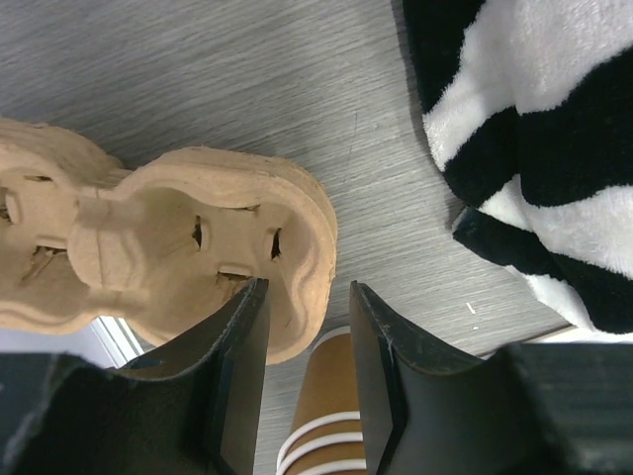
**I'd like the distance from the camera to the surface at 150,261.
A: 191 millimeters
B: 98 millimeters**
A

**What depth does the camera see the surface at 353,378 at?
A: 381 millimeters
B: 129 millimeters
C: 222 millimeters
D: 75 millimeters**
C

**distance from camera to the surface at 149,126?
A: 228 millimeters
B: 367 millimeters
C: 88 millimeters
D: 142 millimeters**
A

**need distance the surface at 149,126 to the surface at 190,315
A: 472 millimeters
B: 182 millimeters
C: 293 millimeters
D: 113 millimeters**
D

**If I'm looking through this camera, how far away is the surface at 483,32?
A: 89 millimeters
B: 157 millimeters**
B

